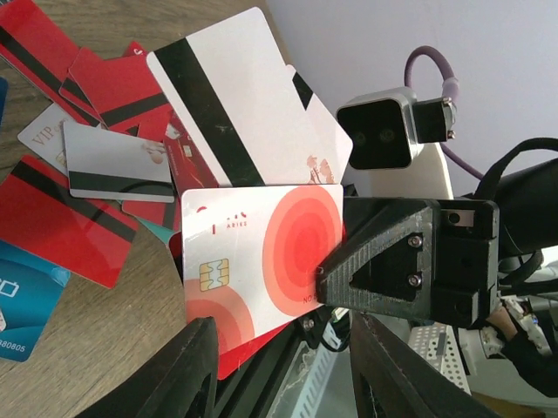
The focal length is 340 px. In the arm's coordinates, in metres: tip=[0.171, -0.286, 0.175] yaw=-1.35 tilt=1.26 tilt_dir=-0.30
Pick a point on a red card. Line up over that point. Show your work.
Red card: at (36, 47)
Where the gripper would land: (15, 372)
Error right in the picture ≈ -0.058 m (measured in the arm's xy plane; from this camera angle, the point appears right of the landing spot)
Error up in the picture ≈ 0.195 m
Picture right, in the arm's axes = (cos(yaw), sin(yaw)) = (cos(-1.35), sin(-1.35)) = (0.219, -0.976)
Picture up, in the arm's axes = (-sin(yaw), cos(yaw)) = (0.976, 0.219)
Move = error right · picture right + error up · picture up = -0.058 · (0.219, -0.976) + 0.195 · (0.976, 0.219) = (0.178, 0.099) m
New position = tip + move = (0.171, -0.286) + (0.178, 0.099) = (0.349, -0.187) m
Distance to move = √(0.178² + 0.099²) = 0.204 m
Lined up to begin with (within 0.02 m)? 0.204 ≥ 0.02, so no
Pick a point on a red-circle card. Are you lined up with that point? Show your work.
Red-circle card: at (256, 244)
Where the gripper would land: (15, 372)
Error right in the picture ≈ 0.002 m
Error up in the picture ≈ 0.032 m
Picture right, in the arm's axes = (cos(yaw), sin(yaw)) = (cos(-1.35), sin(-1.35)) = (0.219, -0.976)
Picture up, in the arm's axes = (-sin(yaw), cos(yaw)) = (0.976, 0.219)
Move = error right · picture right + error up · picture up = 0.002 · (0.219, -0.976) + 0.032 · (0.976, 0.219) = (0.032, 0.005) m
New position = tip + move = (0.171, -0.286) + (0.032, 0.005) = (0.203, -0.281) m
Distance to move = √(0.032² + 0.005²) = 0.032 m
Lined up (within 0.02 m)? 0.032 ≥ 0.02, so no
